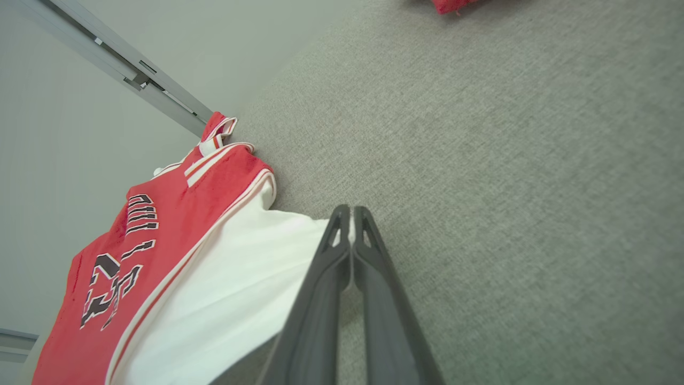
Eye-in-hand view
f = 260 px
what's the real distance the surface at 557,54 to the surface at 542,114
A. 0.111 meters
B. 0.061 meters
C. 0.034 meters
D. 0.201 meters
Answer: C.
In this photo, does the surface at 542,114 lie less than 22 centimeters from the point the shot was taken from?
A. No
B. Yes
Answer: B.
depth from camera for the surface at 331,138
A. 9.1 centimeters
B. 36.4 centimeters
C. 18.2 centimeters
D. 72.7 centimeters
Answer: C.
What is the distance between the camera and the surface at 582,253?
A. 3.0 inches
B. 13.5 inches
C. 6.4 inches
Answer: A.
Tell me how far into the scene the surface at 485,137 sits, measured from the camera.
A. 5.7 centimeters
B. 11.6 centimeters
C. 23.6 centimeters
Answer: B.
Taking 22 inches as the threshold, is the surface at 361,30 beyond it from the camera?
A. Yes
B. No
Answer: B.
